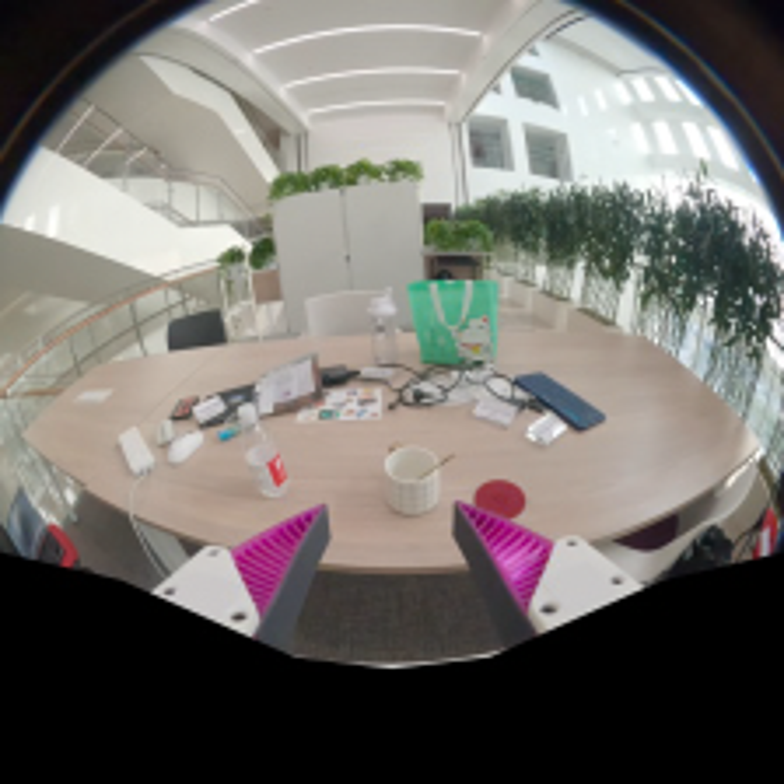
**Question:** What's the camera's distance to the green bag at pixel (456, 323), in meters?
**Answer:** Around 0.87 meters.

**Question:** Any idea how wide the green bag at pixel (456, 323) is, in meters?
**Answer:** Around 0.24 meters.

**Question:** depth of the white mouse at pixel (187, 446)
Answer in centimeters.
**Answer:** Around 59 centimeters.

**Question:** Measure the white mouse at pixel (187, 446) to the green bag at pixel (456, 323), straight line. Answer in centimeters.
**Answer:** Around 80 centimeters.

